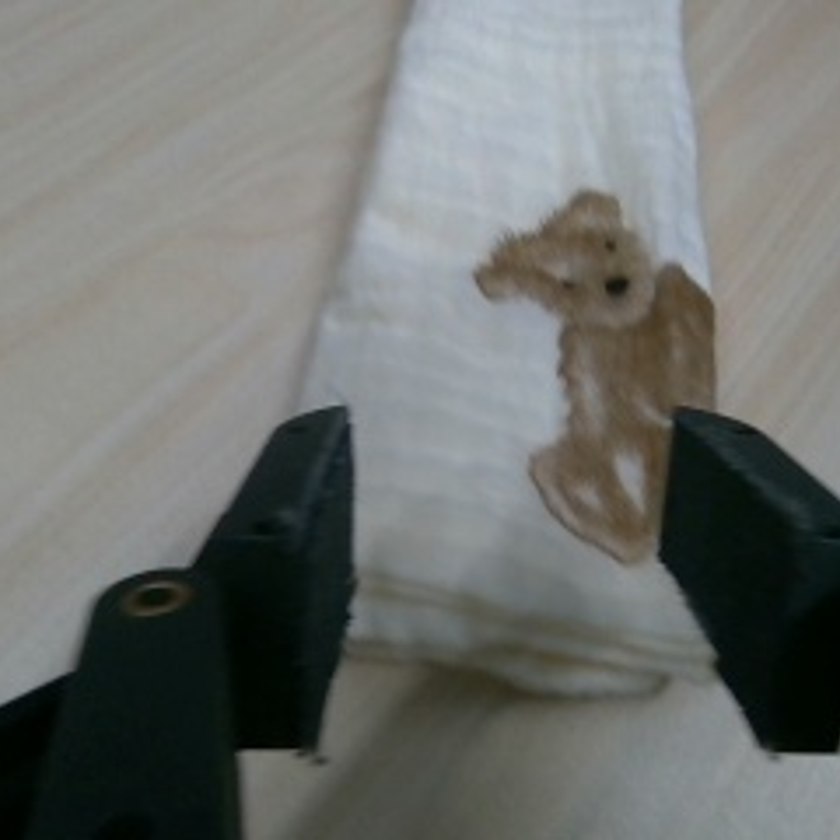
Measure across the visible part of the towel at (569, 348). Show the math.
Physical size ≈ 8.6 cm
Edges: (316, 348), (712, 348)
Apparent size = 712 - 316 = 396 px
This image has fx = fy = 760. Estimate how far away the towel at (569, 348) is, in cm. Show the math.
Depth = focal length * physical size / apparent size = 760 * 8.6 / 396 = 16.5 cm
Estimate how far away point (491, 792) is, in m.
0.125
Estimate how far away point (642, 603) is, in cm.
14.1
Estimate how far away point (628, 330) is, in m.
0.167
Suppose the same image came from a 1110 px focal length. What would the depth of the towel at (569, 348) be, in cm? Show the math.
Depth = focal length * physical size / apparent size = 1110 * 8.6 / 396 = 24.1 cm
